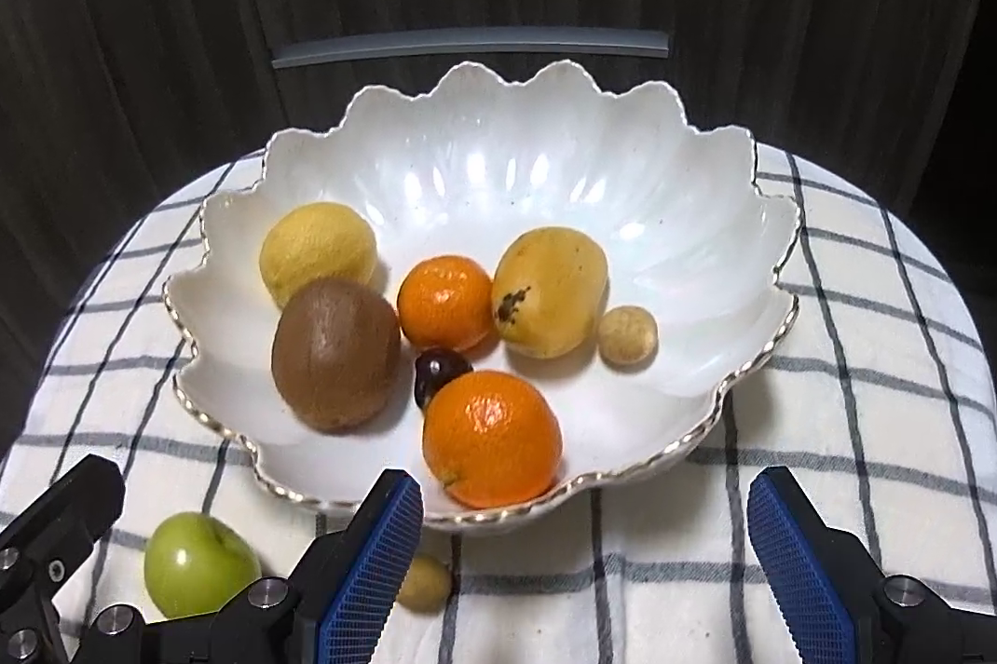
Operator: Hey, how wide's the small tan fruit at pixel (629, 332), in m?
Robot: around 0.026 m
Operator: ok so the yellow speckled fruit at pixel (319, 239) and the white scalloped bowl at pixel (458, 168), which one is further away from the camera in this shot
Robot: the white scalloped bowl
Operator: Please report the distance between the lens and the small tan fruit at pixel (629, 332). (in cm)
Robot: around 24.5 cm
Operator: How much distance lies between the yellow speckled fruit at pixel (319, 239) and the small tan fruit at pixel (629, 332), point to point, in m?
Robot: around 0.149 m
